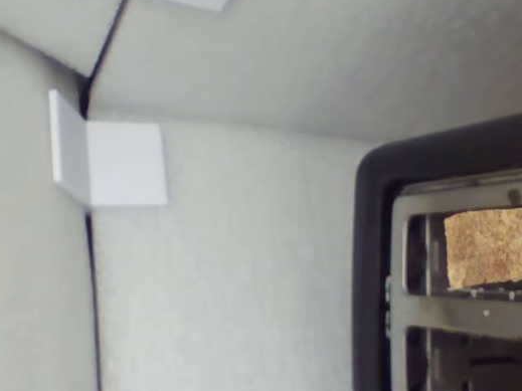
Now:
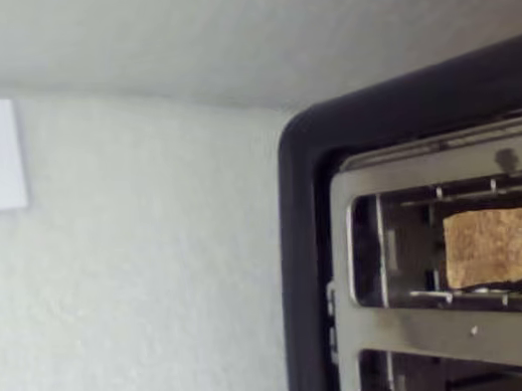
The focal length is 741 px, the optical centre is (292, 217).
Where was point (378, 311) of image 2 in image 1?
[422, 298]
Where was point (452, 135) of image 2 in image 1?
[481, 175]
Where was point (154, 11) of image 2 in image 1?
[271, 66]
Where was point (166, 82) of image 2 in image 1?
[273, 117]
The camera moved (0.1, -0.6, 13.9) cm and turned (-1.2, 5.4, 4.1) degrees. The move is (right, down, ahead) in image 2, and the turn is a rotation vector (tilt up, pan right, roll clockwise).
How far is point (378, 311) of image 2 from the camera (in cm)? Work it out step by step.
Same point in image 1: (422, 298)
Lens distortion: small
With the camera's turn undone = (422, 298) rotated by (1.2, -5.4, -4.1) degrees = (356, 275)
Disparity in y = 275 − 311 = -36 px
Pixels from centre = 275 − 217 = 58 px
Depth = (focal length × move down − pixels from centre × move ahead) / disparity = (741 × (-0.6) − 58 × 13.9) / (-36) = (-444.6 − 806.2) / (-36) = -1250.8 / (-36) = 34.7 cm
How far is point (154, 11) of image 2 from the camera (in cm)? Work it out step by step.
Same point in image 1: (271, 66)
Lens distortion: small
With the camera's turn undone = (271, 66) rotated by (1.2, -5.4, -4.1) degrees = (189, 53)
Disparity in y = 53 − 11 = 42 px
Pixels from centre = 53 − 217 = -164 px
Depth = (focal length × move down − pixels from centre × move ahead) / disparity = (741 × (-0.6) − (-164) × 13.9) / 42 = (-444.6 − (-2279.6)) / 42 = 1835 / 42 = 43.7 cm
